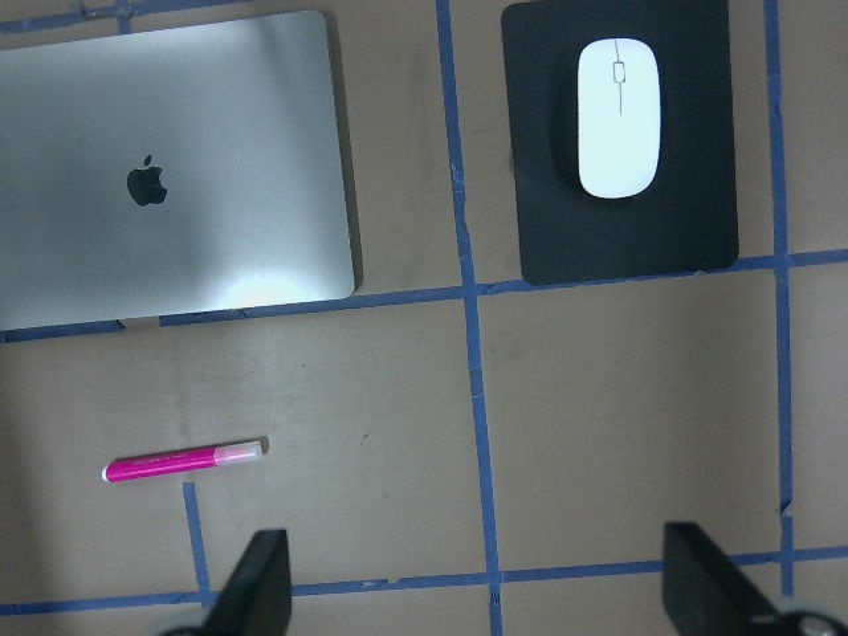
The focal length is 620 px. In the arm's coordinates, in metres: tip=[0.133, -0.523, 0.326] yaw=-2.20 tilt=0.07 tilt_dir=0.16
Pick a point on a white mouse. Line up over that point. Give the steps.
White mouse: pixel (619, 115)
Going straight down, the gripper lands at: (464, 364)
Offset right in the picture ≈ 0.112 m
Offset up in the picture ≈ 0.182 m
Picture right, in the arm's axes = (cos(yaw), sin(yaw)) = (cos(-2.20), sin(-2.20)) = (-0.589, -0.808)
Picture up, in the arm's axes = (-sin(yaw), cos(yaw)) = (0.808, -0.589)
Move = offset right × picture right + offset up × picture up = 0.112 × (-0.589, -0.808) + 0.182 × (0.808, -0.589) = (0.081, -0.198) m
New position = tip + move = (0.133, -0.523) + (0.081, -0.198) = (0.214, -0.721) m
Distance to move = √(0.081² + (-0.198)²) = 0.214 m
Lined up already (within 0.02 m)? 0.214 ≥ 0.02, so no
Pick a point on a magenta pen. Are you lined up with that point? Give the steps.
Magenta pen: pixel (172, 463)
Going straight down, the gripper lands at: (464, 364)
Offset right in the picture ≈ -0.241 m
Offset up in the picture ≈ -0.079 m
Picture right, in the arm's axes = (cos(yaw), sin(yaw)) = (cos(-2.20), sin(-2.20)) = (-0.589, -0.808)
Picture up, in the arm's axes = (-sin(yaw), cos(yaw)) = (0.808, -0.589)
Move = offset right × picture right + offset up × picture up = -0.241 × (-0.589, -0.808) + (-0.079) × (0.808, -0.589) = (0.078, 0.241) m
New position = tip + move = (0.133, -0.523) + (0.078, 0.241) = (0.211, -0.282) m
Distance to move = √(0.078² + 0.241²) = 0.253 m
Lined up (within 0.02 m)? 0.253 ≥ 0.02, so no
